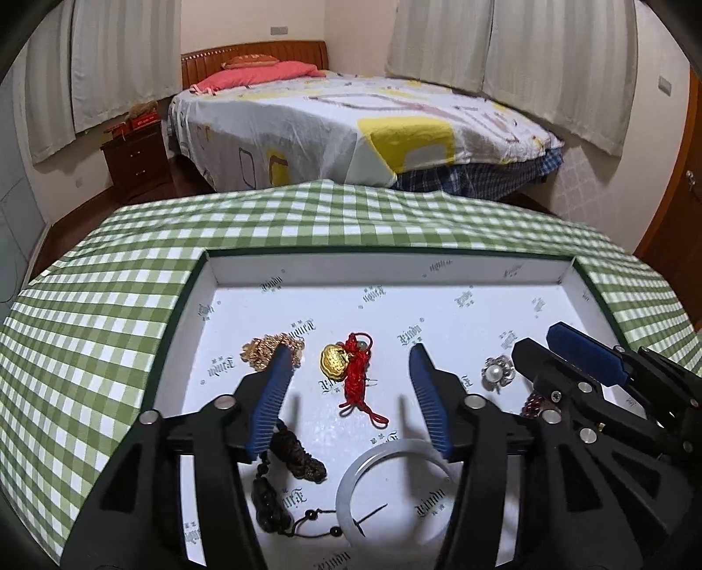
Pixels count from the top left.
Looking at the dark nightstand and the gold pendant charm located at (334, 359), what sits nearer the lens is the gold pendant charm.
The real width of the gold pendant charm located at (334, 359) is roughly 1.7 centimeters.
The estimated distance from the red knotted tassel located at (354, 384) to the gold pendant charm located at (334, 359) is 2.1 centimeters.
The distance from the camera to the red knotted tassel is 14.2 centimeters.
